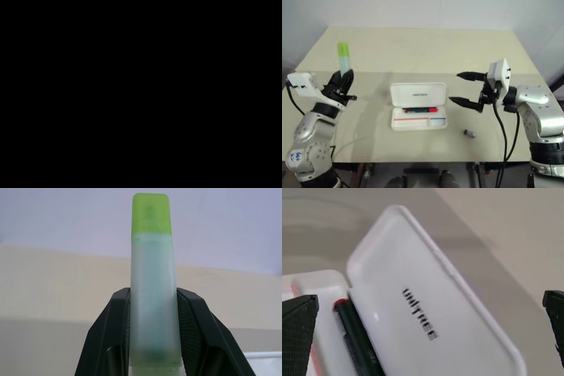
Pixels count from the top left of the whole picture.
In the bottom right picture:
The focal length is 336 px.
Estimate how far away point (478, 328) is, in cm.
21.3
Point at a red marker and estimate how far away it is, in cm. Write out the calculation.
Position in the image: (367, 370)
Edge pixels: (357, 370), (378, 361)
Apparent size = sqrt((378 - 357)^2 + (370 - 361)^2) = 23 px
Actual size ≈ 1.8 cm
Depth = focal length * actual size / apparent size = 336 * 1.8 / 23 = 26.3 cm
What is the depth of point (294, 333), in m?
0.082
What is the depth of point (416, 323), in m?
0.261
